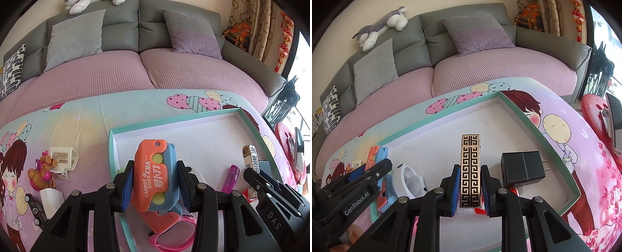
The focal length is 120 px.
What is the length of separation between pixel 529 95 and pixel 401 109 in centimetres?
40.2

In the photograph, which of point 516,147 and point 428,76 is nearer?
point 516,147

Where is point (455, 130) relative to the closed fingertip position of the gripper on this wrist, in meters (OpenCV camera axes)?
(-0.026, -0.048, 0.089)

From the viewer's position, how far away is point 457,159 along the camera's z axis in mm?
182

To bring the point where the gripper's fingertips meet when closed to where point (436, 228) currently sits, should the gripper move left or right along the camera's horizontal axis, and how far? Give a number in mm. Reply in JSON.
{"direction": "left", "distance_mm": 18}

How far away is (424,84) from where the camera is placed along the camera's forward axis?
0.473 metres

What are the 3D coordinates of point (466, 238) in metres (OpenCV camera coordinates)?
(-0.003, 0.128, 0.110)

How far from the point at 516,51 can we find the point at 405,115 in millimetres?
701

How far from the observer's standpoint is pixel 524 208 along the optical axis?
64mm

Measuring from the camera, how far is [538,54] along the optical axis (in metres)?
0.487

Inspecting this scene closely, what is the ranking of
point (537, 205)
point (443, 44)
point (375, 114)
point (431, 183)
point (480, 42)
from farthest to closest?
point (443, 44)
point (480, 42)
point (375, 114)
point (431, 183)
point (537, 205)

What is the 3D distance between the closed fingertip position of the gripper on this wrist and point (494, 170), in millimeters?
47

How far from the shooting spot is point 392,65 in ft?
1.853

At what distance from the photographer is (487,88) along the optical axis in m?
0.292

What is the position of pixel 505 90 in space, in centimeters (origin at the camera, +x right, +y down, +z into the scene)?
(8.8, -11.4, 26.8)

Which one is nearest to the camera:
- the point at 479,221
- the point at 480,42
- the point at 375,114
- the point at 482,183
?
the point at 482,183

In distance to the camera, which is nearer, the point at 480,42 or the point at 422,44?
the point at 480,42

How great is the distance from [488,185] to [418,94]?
432mm

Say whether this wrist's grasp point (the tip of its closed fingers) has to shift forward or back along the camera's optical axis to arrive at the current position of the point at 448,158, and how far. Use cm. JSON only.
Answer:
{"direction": "forward", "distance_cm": 5.7}

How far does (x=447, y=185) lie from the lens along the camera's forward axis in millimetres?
88

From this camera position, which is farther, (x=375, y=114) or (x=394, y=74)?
(x=394, y=74)

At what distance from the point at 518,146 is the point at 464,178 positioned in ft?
0.356

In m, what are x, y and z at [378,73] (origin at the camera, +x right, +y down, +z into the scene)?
(-0.601, -0.416, 0.530)

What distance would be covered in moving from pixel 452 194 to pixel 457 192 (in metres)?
0.013

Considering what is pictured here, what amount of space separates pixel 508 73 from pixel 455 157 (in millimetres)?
368

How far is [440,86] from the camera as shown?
40.9 cm

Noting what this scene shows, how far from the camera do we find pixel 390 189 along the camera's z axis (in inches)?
5.05
